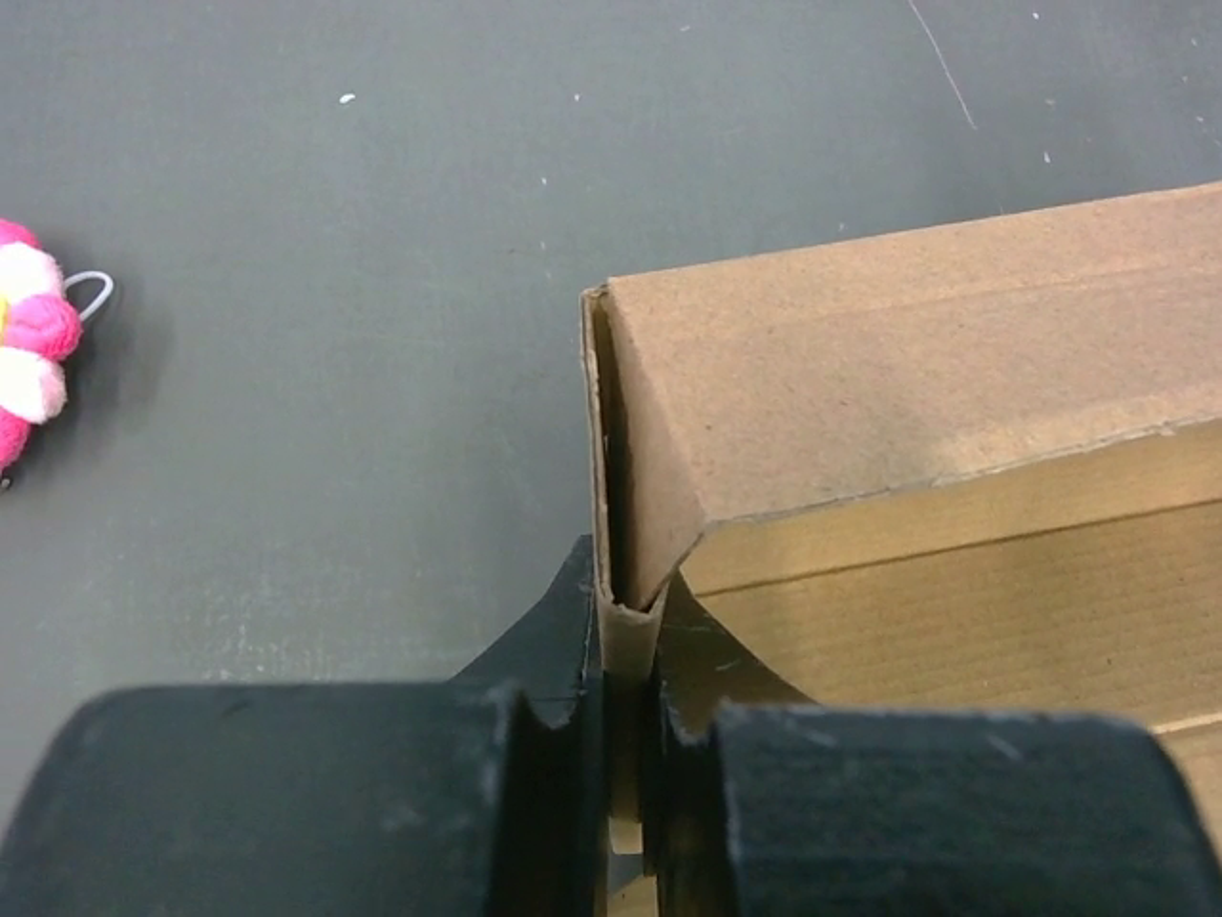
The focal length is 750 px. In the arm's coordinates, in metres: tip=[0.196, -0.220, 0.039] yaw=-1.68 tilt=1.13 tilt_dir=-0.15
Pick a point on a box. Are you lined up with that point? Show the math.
Box: at (923, 457)
Where the gripper would land if it went straight down: (625, 555)
Gap right in the picture ≈ 0.025 m
Gap up in the picture ≈ 0.000 m
Picture right, in the arm's axes = (cos(yaw), sin(yaw)) = (cos(-1.68), sin(-1.68)) = (-0.109, -0.994)
Picture up, in the arm's axes = (-sin(yaw), cos(yaw)) = (0.994, -0.109)
Move = gap right × picture right + gap up × picture up = 0.025 × (-0.109, -0.994) + 0.000 × (0.994, -0.109) = (-0.003, -0.025) m
Goal = tip + move = (0.196, -0.220) + (-0.003, -0.025) = (0.193, -0.245) m
Length of the move = √((-0.003)² + (-0.025)²) = 0.025 m
Lined up (within 0.02 m)? 0.025 ≥ 0.02, so no
